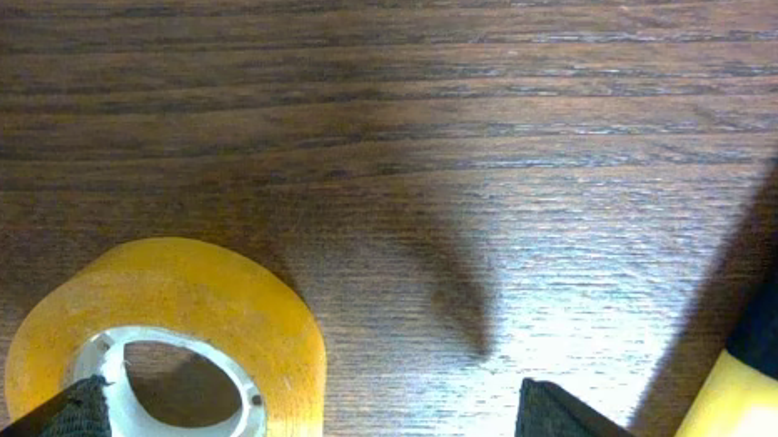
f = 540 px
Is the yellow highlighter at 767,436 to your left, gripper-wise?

no

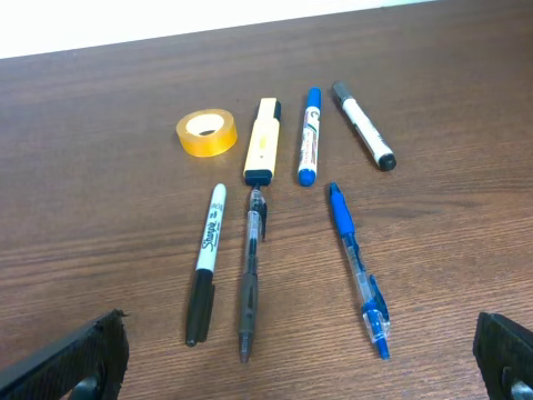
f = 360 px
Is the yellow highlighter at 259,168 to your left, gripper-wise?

yes

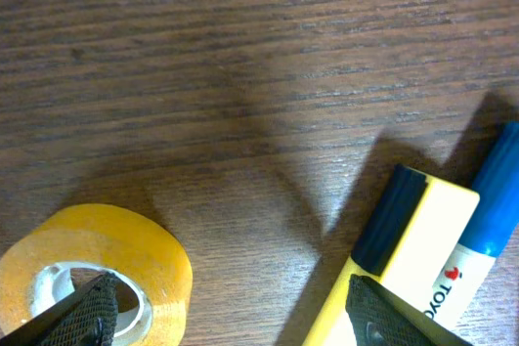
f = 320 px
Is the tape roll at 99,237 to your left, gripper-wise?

yes

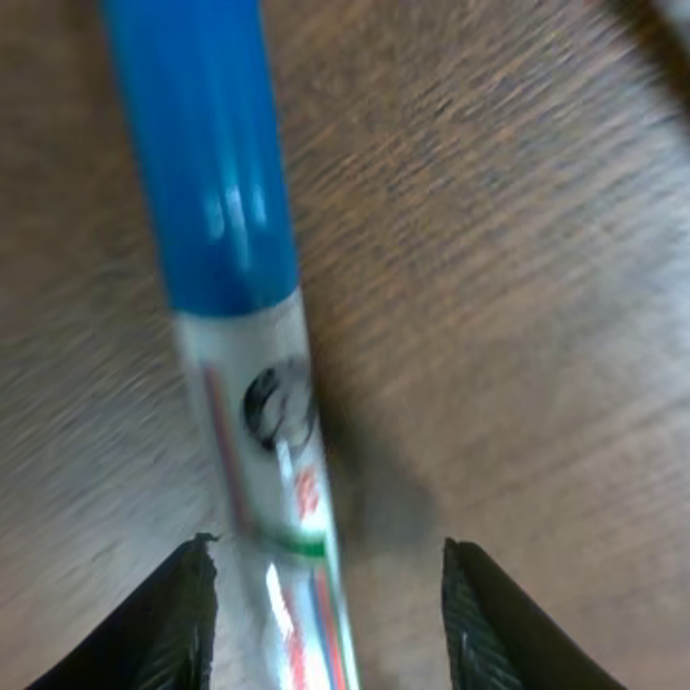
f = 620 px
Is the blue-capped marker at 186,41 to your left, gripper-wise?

yes

